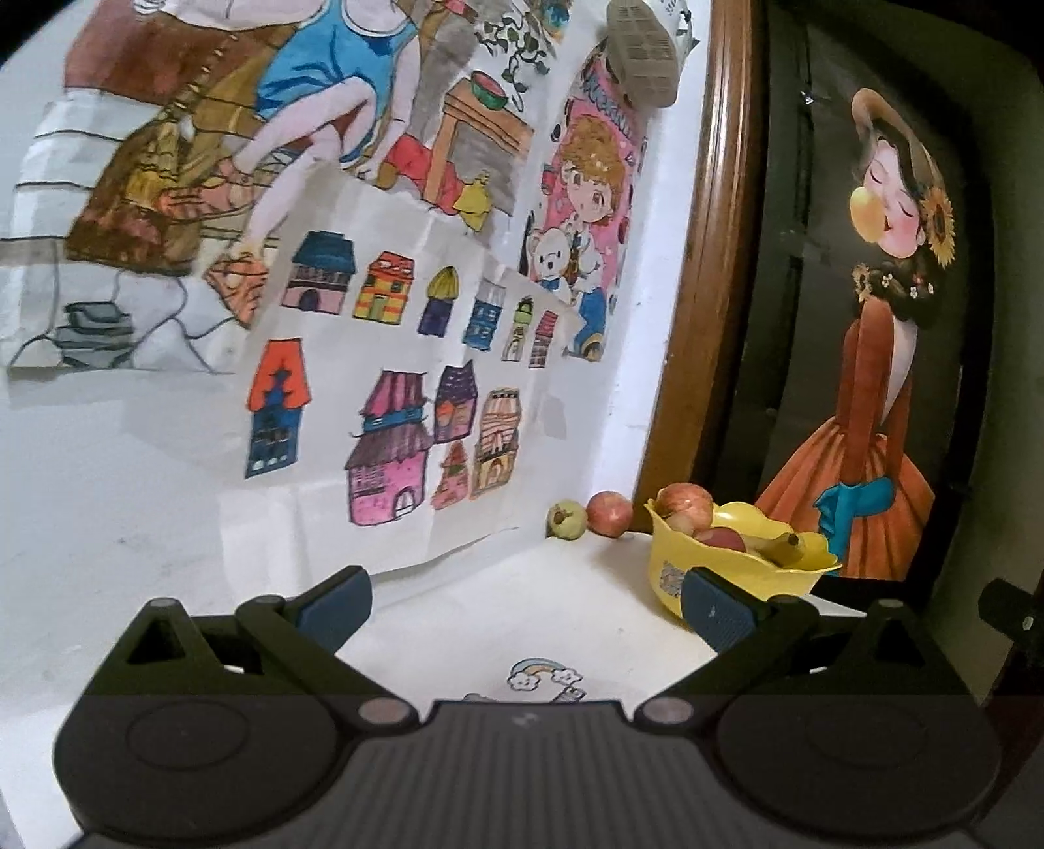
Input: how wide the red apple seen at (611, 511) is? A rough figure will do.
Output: 7 cm
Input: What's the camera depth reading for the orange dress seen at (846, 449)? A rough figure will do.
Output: 88 cm
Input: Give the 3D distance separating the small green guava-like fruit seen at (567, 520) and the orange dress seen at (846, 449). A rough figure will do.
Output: 70 cm
